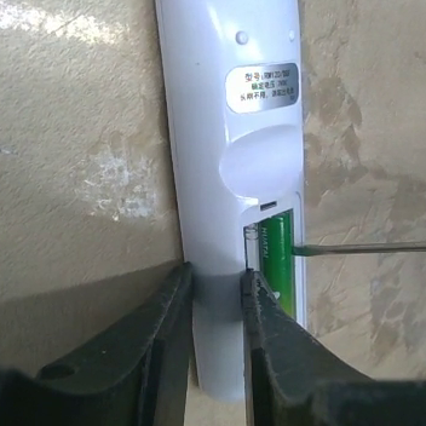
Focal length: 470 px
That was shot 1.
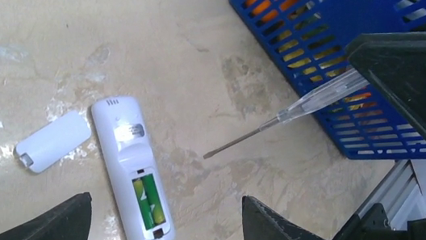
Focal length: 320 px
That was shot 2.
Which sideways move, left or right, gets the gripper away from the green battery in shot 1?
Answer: left
